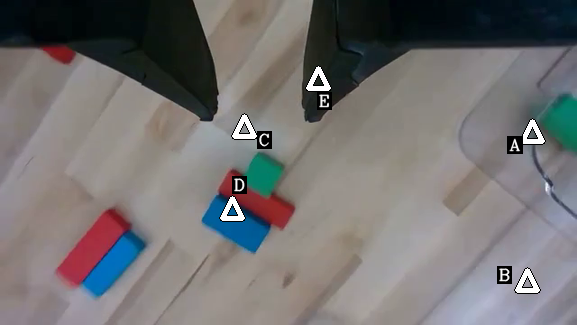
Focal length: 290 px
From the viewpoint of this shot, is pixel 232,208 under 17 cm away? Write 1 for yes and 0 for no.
0
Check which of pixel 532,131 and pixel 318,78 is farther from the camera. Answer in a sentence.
Checking pixel 532,131 against pixel 318,78, the farther from the camera turns out to be pixel 532,131.
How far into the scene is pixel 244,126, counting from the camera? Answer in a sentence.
The z-distance from the camera to pixel 244,126 is 29.0 cm.
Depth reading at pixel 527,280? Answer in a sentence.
Looking through the camera, pixel 527,280 is about 29.6 cm away.
